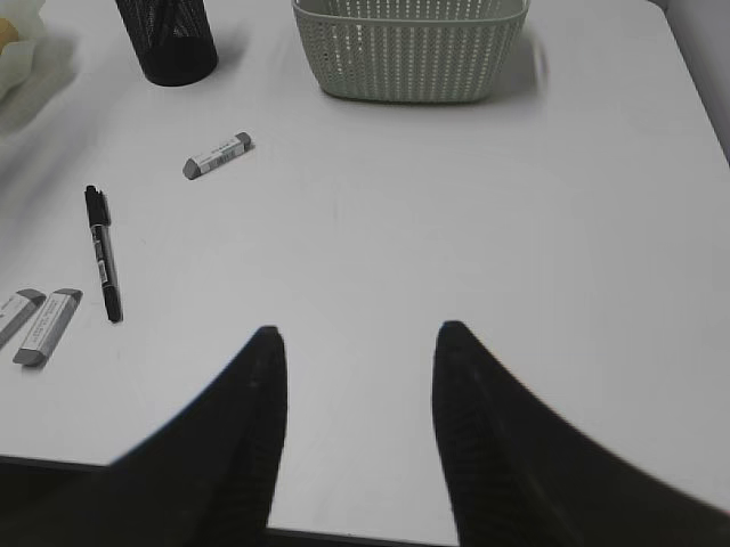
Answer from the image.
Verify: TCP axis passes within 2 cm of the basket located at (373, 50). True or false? false
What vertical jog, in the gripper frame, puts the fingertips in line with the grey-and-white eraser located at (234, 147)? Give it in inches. down by 1.8 in
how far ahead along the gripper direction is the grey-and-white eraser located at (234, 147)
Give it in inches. 15.3 in
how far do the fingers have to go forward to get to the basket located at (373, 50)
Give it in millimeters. 423 mm
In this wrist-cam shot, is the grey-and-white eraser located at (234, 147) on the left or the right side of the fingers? left
